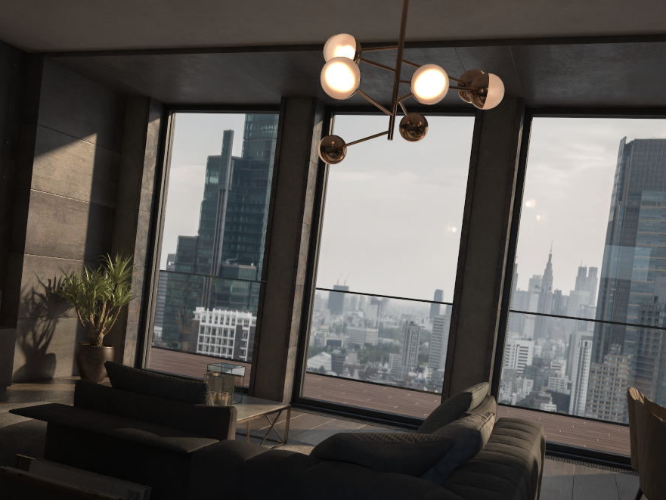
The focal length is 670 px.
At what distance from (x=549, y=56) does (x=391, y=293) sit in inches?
99.5

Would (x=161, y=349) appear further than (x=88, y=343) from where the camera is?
Yes

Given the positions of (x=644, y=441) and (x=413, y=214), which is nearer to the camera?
(x=644, y=441)

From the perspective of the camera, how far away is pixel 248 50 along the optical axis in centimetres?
549

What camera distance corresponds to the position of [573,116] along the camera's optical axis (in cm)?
597

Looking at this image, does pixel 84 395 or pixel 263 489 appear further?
pixel 84 395

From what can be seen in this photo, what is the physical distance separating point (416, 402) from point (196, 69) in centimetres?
363

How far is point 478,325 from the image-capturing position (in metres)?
5.81

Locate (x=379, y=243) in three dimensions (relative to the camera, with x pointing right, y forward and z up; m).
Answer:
(0.44, 6.48, 0.06)

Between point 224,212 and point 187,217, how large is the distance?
466 mm

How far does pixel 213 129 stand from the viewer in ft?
23.8

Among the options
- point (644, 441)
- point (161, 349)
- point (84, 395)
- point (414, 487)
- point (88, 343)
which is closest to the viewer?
point (414, 487)

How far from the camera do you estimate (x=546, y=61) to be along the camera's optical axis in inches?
196

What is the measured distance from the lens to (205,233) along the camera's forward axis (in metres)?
7.18

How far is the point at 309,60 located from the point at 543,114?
7.01 feet

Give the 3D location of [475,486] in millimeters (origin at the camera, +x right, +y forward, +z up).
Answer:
(488, 2237, -808)

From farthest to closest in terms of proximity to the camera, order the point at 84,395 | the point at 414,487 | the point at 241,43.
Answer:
1. the point at 241,43
2. the point at 84,395
3. the point at 414,487

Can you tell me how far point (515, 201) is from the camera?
6.03m

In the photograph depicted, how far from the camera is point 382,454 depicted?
235 centimetres

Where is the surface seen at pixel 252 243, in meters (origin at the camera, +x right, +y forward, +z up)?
(-0.84, 6.97, 0.07)

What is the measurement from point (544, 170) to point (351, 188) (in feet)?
5.93

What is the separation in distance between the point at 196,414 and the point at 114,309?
495 cm

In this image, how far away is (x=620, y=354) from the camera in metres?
5.64
